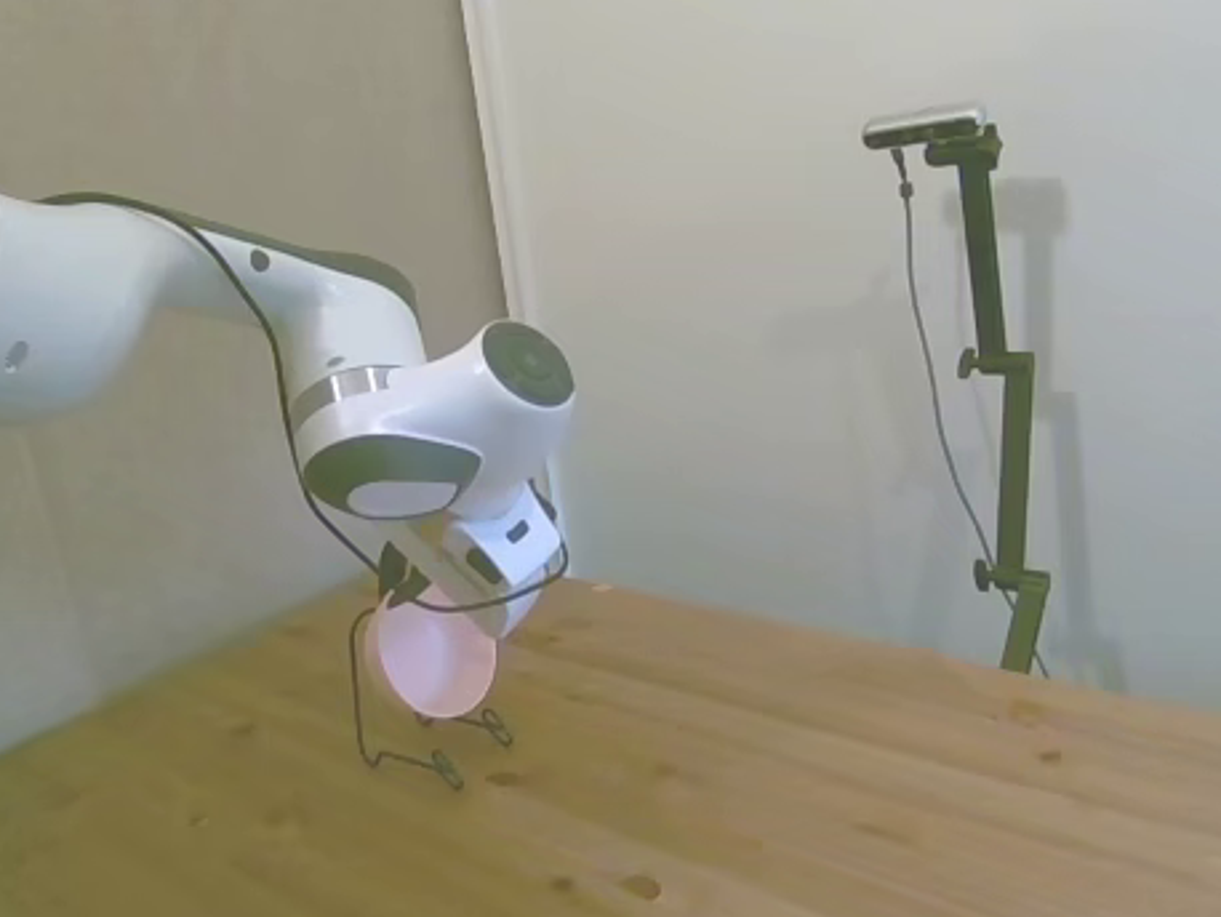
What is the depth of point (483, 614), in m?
0.814
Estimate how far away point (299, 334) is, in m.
0.670
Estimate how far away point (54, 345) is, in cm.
47.5
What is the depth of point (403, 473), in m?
0.637
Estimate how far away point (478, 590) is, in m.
0.803
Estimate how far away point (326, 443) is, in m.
0.628
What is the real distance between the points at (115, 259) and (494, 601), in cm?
38.6
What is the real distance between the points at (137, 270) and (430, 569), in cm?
36.7
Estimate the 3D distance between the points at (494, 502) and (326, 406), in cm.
14.9
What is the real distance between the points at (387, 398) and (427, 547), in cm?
20.8
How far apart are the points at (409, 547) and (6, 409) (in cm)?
38.3
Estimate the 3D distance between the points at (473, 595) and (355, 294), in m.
0.260
